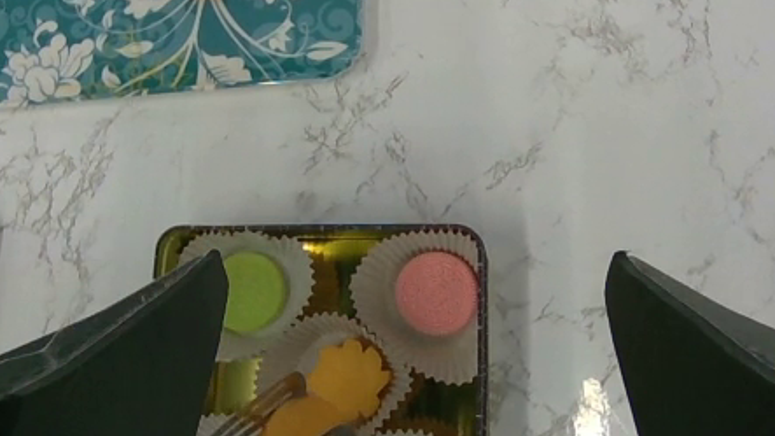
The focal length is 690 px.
If the image were rotated 180 degrees, which side would the green cookie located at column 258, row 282 be on, left or right?
right
Would tapping the green cookie from the left move it closer to the middle of the image?
yes
